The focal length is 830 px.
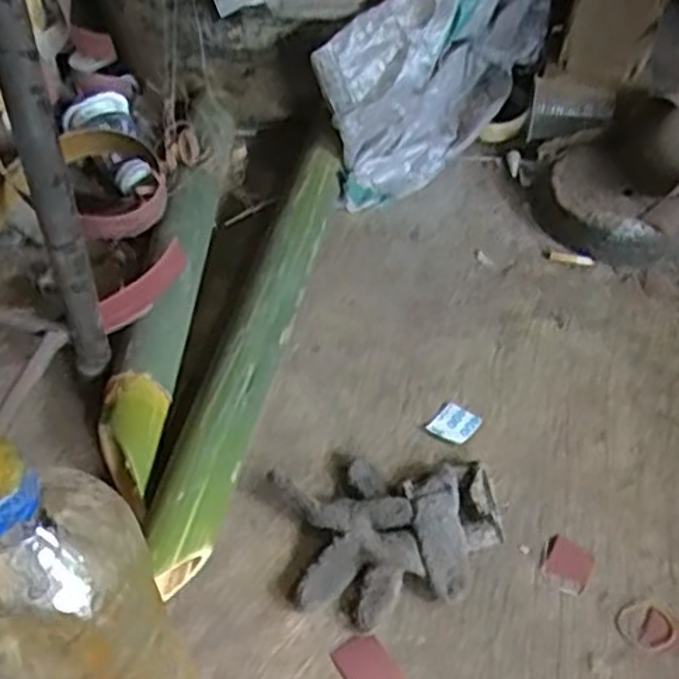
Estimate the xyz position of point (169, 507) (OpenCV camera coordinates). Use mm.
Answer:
(-115, 113, 559)

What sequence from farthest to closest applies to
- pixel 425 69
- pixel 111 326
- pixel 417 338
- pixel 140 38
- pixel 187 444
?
pixel 140 38 > pixel 425 69 > pixel 417 338 > pixel 111 326 > pixel 187 444

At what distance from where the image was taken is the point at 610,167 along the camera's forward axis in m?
0.86

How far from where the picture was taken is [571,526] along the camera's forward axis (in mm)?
625

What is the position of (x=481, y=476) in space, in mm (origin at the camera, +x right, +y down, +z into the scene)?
(109, 105, 633)

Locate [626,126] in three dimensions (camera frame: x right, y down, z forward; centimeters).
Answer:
(29.7, -22.0, 85.8)

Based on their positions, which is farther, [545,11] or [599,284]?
[545,11]

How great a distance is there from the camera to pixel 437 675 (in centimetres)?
54.9

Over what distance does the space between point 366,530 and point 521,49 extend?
1.991ft

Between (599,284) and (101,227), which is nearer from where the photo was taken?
(101,227)

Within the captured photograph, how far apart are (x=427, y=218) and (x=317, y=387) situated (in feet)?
0.86

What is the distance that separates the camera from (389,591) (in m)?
0.57

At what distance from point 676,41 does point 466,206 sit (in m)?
0.47

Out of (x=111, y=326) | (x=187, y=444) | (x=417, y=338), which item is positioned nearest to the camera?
(x=187, y=444)

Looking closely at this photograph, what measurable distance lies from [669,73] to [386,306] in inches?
25.61

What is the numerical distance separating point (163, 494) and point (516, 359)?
33.3 cm

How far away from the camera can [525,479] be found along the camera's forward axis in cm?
64.8

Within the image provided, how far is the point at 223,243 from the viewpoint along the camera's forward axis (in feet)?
2.57

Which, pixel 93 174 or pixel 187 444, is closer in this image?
pixel 187 444

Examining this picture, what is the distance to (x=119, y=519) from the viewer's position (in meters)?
0.31

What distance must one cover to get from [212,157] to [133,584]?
22.05 inches

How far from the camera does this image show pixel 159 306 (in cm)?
67.4

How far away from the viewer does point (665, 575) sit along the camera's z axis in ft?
1.98
